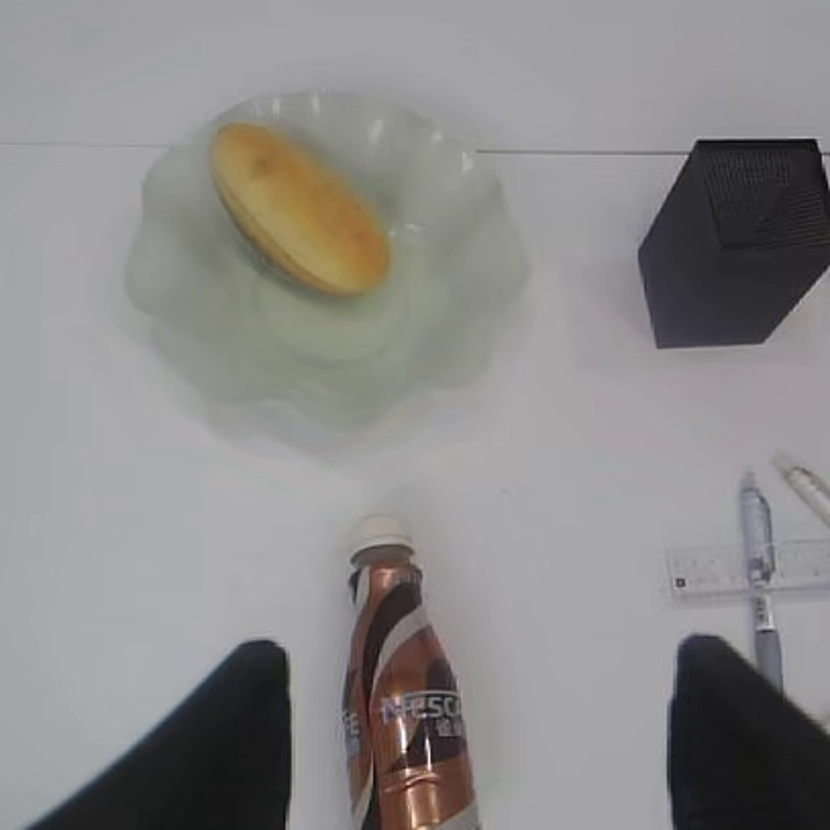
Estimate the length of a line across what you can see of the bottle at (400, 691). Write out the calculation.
Real span ≈ 5.4 cm
Edge pixels: (343, 698), (456, 686)
Span in pixels = √((456 − 343)² + (698 − 686)²) = 114 px
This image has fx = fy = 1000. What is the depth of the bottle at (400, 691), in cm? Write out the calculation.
Distance from the camera = focal length × real span ÷ span in pixels = 1000 × 5.4 ÷ 114 = 47.4 cm
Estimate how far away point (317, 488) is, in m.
0.560
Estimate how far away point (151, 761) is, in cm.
8.8
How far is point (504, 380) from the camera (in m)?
0.603
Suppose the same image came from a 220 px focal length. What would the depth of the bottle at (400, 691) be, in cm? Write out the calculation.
Distance from the camera = focal length × real span ÷ span in pixels = 220 × 5.4 ÷ 114 = 10.4 cm
